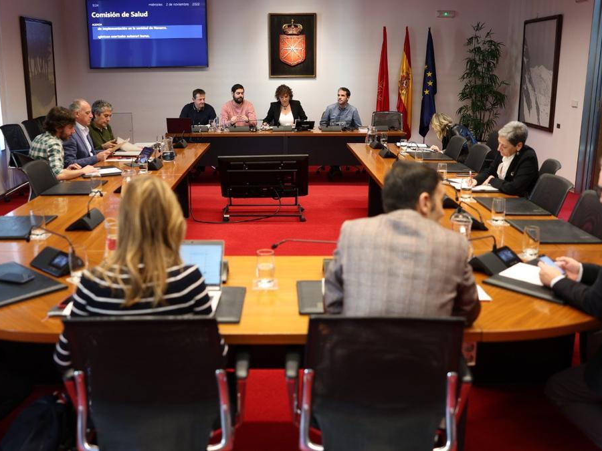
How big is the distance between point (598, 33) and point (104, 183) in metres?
5.85

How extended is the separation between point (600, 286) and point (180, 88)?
8.96 m

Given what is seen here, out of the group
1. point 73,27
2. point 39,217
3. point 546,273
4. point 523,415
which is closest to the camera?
point 546,273

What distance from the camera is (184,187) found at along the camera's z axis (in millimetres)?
6645

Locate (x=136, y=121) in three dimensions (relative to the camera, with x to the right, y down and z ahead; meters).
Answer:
(-2.68, -1.70, 10.46)

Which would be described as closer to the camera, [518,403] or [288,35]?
[518,403]

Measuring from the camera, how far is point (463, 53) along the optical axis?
10.3 meters

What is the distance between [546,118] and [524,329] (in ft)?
24.2

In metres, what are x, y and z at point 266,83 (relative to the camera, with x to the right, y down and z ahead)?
(-0.55, -2.27, 10.31)

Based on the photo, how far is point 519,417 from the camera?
2994mm

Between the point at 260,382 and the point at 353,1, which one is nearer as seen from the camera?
the point at 260,382

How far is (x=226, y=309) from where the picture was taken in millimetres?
2348

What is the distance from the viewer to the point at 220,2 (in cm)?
1000

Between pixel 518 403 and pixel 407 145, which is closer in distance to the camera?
pixel 518 403

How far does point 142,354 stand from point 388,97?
9.15m

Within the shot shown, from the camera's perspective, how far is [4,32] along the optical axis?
7.63 metres

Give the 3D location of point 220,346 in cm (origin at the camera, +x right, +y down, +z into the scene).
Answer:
(-23, 35, 186)

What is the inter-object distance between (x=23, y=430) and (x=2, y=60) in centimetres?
645

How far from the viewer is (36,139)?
17.1 feet

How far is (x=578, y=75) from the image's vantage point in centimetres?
790

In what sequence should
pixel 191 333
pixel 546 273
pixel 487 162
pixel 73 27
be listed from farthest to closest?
pixel 73 27, pixel 487 162, pixel 546 273, pixel 191 333

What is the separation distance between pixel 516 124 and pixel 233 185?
287cm

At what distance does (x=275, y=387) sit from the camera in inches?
126
